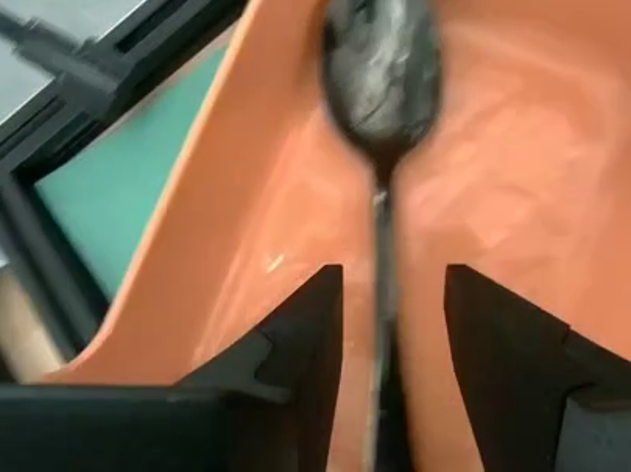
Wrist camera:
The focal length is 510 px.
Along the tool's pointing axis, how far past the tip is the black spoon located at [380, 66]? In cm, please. Around 7.7 centimetres forward.
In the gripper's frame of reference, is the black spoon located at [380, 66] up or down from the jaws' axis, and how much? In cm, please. The gripper should go 3.9 centimetres up.
